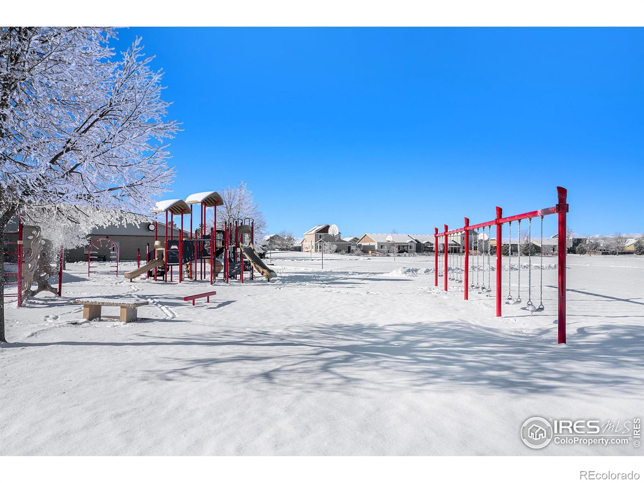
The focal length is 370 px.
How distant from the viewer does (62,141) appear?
5.62 metres

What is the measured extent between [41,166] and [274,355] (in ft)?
14.3

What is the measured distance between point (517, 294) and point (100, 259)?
37.3m

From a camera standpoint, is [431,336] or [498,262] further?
[498,262]

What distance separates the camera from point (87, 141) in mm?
5637

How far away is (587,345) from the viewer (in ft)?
18.7

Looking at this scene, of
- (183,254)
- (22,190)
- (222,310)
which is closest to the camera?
(22,190)

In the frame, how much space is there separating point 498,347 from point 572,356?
95 cm

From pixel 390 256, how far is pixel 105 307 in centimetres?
5306

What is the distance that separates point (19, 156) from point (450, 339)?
7.36 metres

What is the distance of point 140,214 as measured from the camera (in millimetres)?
7270

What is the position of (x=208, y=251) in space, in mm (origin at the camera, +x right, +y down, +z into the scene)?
(-6036, 525, 19469)

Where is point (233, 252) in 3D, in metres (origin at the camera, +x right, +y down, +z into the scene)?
(-4.52, 0.58, 18.62)

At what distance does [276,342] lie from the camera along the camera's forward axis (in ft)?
19.6

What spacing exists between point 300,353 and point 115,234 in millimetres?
37361

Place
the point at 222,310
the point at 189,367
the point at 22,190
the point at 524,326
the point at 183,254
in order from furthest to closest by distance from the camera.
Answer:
the point at 183,254
the point at 222,310
the point at 524,326
the point at 22,190
the point at 189,367

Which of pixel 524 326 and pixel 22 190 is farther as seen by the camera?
pixel 524 326

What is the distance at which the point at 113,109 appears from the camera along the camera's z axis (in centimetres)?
611

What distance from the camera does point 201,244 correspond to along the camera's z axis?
17438mm

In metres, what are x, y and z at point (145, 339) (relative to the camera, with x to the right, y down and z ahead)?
(-3.01, 1.67, 6.21)

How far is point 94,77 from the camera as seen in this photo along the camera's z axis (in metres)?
5.96

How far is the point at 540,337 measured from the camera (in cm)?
664

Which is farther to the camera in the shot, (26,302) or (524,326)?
(26,302)
